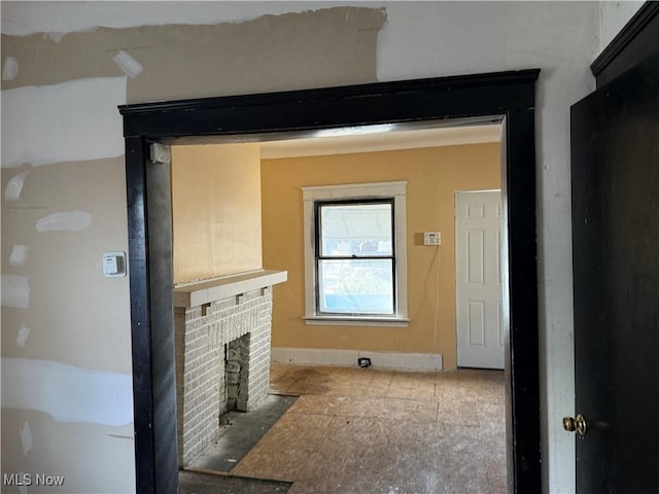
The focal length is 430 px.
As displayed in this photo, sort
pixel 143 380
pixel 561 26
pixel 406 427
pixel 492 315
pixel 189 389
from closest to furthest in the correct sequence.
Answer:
pixel 561 26, pixel 143 380, pixel 189 389, pixel 406 427, pixel 492 315

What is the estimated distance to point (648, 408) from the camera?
3.13 ft

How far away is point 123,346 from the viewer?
1752 mm

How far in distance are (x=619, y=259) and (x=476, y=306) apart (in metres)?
3.71

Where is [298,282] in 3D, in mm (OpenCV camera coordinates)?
(-365, 413, 5004)

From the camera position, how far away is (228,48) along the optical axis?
1.63m

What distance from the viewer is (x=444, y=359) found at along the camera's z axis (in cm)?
466

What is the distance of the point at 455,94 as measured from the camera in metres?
1.45

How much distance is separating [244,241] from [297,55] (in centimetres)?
219

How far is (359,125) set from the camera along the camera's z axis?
1.53 meters

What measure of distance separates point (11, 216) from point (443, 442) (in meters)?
2.89

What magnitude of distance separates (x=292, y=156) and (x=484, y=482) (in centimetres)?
368

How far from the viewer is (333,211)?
4.89 m

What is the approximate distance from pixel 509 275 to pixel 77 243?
1688 millimetres

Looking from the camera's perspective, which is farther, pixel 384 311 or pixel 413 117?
pixel 384 311

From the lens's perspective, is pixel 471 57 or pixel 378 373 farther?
pixel 378 373

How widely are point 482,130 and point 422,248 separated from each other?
1330mm

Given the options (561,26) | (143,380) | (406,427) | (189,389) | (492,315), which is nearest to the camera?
(561,26)

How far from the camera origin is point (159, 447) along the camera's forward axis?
175 centimetres

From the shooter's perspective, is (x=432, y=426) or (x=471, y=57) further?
(x=432, y=426)

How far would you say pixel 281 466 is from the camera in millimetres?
2766

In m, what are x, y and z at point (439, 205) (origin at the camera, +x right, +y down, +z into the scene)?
(1.17, -0.44, 4.59)

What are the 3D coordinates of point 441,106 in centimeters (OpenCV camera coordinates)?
(38, -48, 146)
